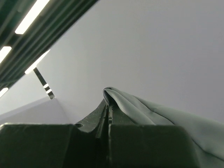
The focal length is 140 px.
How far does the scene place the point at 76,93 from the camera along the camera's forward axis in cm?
89.6

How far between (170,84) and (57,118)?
2.615 feet

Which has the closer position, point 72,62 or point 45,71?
point 72,62

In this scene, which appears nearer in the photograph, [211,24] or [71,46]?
[211,24]

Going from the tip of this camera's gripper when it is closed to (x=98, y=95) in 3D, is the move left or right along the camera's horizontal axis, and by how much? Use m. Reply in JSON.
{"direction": "left", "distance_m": 0.090}

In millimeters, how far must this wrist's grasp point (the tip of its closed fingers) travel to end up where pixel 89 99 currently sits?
736

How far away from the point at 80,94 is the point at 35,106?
0.317 meters

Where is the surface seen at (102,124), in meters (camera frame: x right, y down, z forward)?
(-0.007, 0.023, 0.079)

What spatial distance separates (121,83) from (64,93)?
43.4cm

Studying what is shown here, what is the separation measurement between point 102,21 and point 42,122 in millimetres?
744

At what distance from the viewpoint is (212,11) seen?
488 millimetres

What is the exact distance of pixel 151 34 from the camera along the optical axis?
59.7 centimetres

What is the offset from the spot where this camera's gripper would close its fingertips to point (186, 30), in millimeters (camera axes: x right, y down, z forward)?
(288, -227, 389)

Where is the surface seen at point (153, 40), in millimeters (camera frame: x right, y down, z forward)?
(170, -188, 602)

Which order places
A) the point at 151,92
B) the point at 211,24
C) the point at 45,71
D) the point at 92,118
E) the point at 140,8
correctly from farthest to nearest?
the point at 45,71 > the point at 151,92 > the point at 140,8 > the point at 211,24 > the point at 92,118

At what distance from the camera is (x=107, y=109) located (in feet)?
0.350

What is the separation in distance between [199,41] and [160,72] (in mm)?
197

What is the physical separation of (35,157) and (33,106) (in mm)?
1023

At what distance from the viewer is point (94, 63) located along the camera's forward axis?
2.516 ft

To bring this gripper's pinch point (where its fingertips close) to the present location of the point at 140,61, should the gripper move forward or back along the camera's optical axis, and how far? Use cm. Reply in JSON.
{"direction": "forward", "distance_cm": 51.1}

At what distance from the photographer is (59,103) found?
0.991m

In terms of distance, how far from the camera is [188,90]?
0.616 meters

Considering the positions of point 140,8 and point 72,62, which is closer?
point 140,8

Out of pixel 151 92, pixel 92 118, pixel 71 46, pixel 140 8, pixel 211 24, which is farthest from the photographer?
pixel 71 46

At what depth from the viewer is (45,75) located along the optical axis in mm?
951

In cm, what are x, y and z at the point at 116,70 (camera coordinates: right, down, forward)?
(1.2, -6.7, 72.3)

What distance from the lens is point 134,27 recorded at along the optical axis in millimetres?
615
